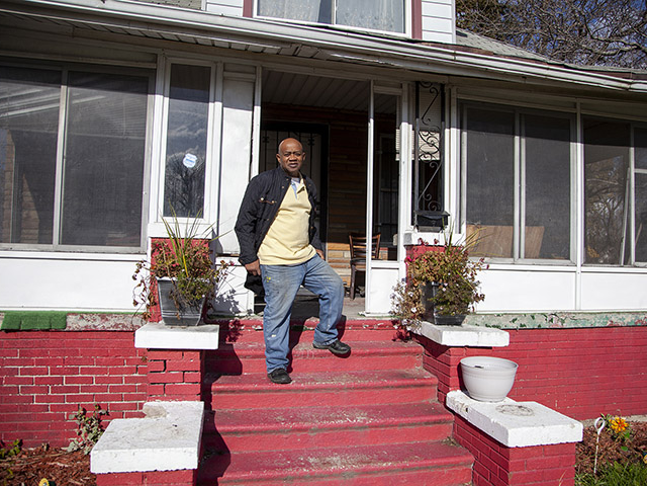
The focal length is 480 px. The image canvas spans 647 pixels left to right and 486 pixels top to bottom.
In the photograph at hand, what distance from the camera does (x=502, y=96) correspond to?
5655mm

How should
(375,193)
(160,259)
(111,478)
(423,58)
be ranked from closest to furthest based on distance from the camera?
(111,478) → (160,259) → (423,58) → (375,193)

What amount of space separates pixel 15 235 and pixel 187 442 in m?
3.00

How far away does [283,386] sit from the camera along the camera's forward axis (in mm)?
3880

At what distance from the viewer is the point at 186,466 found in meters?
2.70

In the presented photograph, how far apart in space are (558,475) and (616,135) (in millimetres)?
4548

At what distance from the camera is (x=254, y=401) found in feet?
12.5

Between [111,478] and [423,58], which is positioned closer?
[111,478]

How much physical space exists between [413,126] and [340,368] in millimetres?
2816

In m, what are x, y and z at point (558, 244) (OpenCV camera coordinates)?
(2.85, 0.02, 5.72)

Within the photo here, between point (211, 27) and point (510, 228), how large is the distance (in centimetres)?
389

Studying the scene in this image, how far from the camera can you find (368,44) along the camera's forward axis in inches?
177

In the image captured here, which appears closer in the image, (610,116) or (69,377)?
(69,377)

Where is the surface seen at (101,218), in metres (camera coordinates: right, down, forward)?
(-2.15, -0.24, 4.66)

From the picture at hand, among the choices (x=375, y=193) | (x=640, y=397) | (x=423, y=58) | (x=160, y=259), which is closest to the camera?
(x=160, y=259)

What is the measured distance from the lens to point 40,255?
445 centimetres

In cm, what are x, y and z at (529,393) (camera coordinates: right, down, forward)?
(227, 165, 520)

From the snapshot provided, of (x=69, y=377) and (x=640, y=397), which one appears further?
(x=640, y=397)

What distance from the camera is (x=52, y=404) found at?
14.0ft

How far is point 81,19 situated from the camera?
4.06 m

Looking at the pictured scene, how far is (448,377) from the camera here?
159 inches

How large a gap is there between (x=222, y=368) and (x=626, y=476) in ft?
11.9

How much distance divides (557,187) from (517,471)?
3741mm
